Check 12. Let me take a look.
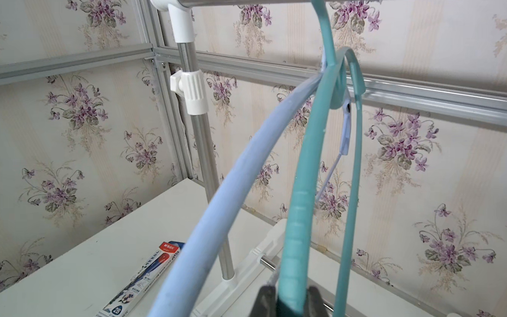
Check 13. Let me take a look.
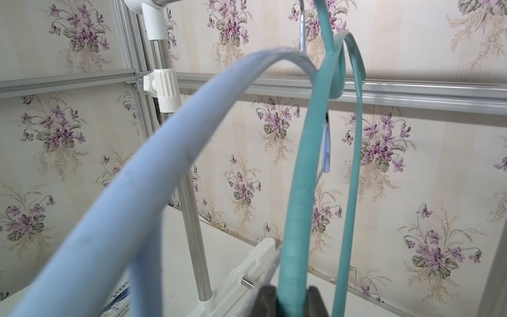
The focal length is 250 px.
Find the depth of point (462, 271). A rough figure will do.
39 centimeters
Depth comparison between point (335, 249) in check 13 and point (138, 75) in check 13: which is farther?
point (138, 75) in check 13
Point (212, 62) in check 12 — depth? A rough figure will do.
58 centimeters
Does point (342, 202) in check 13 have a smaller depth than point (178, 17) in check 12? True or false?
false
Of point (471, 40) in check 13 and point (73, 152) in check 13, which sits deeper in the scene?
point (73, 152) in check 13
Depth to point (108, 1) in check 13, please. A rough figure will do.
67 centimeters
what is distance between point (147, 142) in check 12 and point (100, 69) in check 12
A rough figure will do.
22 centimeters
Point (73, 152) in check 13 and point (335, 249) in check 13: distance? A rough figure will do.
67 centimeters
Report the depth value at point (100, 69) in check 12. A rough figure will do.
67 centimeters
